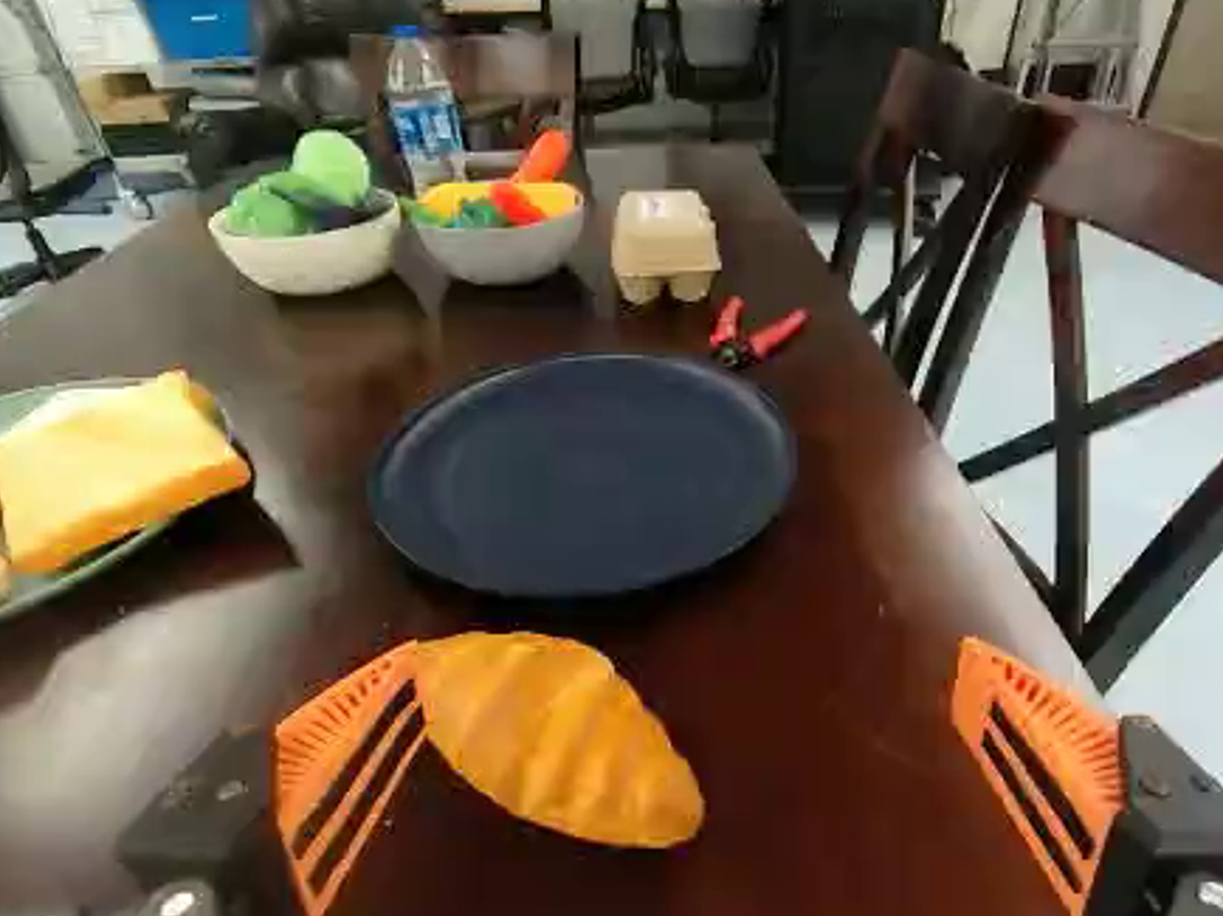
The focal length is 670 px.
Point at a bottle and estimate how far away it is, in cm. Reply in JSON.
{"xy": [424, 111], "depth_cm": 60.4}
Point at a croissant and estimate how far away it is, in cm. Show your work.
Position in the image: (536, 717)
Edge pixels: (532, 819), (589, 650)
Apparent span = sqrt((589 - 532)^2 + (819 - 650)^2) = 178 px
Physical span: about 6.4 cm
Distance = focal length * physical span / apparent span = 670 * 6.4 / 178 = 24.1 cm
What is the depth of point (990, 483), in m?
1.48
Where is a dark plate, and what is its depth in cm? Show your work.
Position in the image: (598, 472)
Edge pixels: (373, 476), (793, 476)
Apparent span = 793 - 373 = 420 px
Physical span: about 25.6 cm
Distance = focal length * physical span / apparent span = 670 * 25.6 / 420 = 40.8 cm
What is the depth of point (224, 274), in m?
0.69
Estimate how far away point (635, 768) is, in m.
0.24
